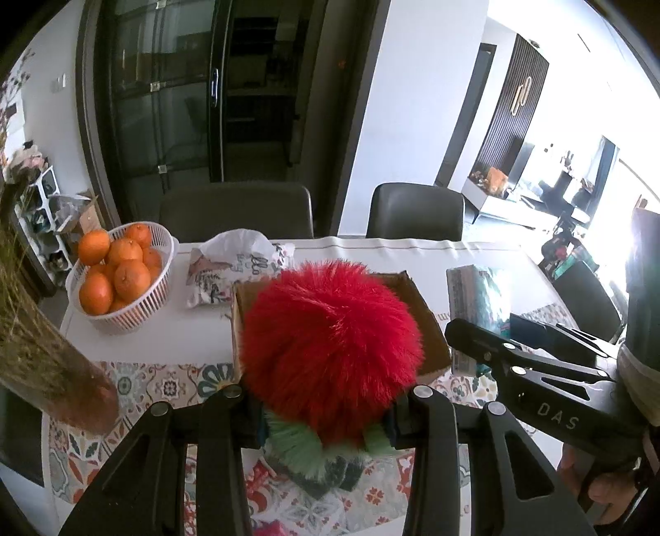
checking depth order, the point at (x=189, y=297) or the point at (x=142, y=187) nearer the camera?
point at (x=189, y=297)
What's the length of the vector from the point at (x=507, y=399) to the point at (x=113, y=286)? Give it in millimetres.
479
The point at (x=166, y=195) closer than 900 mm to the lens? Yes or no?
Yes
